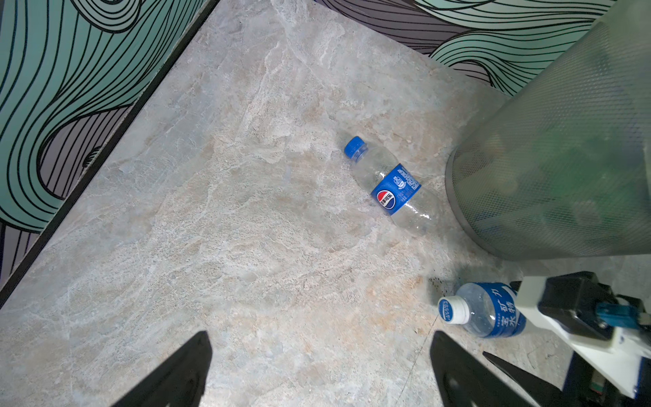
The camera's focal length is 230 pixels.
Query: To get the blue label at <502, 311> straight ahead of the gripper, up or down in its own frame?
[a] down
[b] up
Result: [a] down
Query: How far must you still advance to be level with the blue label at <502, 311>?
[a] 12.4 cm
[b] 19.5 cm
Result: [a] 12.4 cm
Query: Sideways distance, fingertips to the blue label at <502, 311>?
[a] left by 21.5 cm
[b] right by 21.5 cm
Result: [b] right by 21.5 cm
